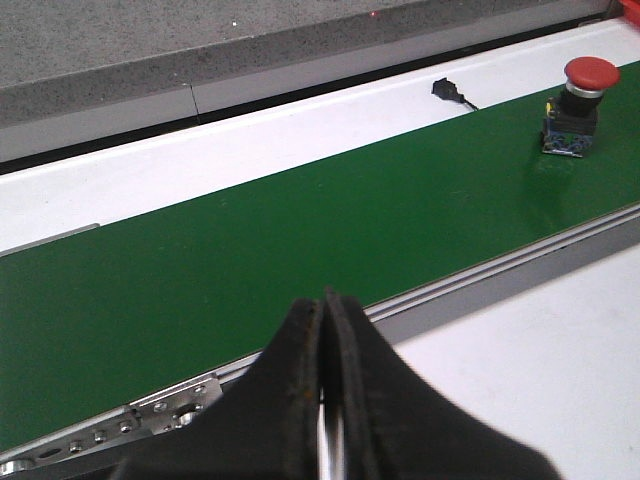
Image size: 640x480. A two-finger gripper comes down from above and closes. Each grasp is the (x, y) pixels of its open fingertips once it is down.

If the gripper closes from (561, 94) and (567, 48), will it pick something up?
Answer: No

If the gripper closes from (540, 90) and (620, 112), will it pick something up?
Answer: Yes

